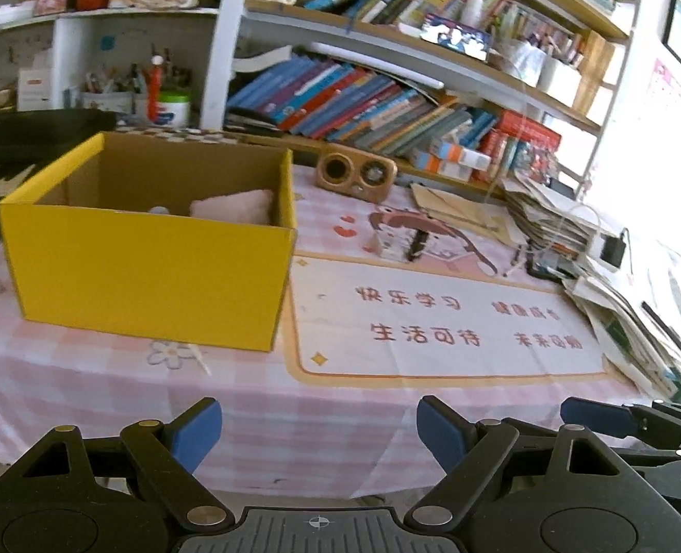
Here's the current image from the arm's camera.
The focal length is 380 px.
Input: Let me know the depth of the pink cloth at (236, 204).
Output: Close to 0.388 metres.
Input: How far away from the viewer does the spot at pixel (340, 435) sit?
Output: It's 0.318 metres away.
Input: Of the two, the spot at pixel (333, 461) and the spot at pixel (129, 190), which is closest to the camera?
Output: The spot at pixel (333, 461) sits closer.
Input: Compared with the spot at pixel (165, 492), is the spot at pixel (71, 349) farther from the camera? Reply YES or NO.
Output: YES
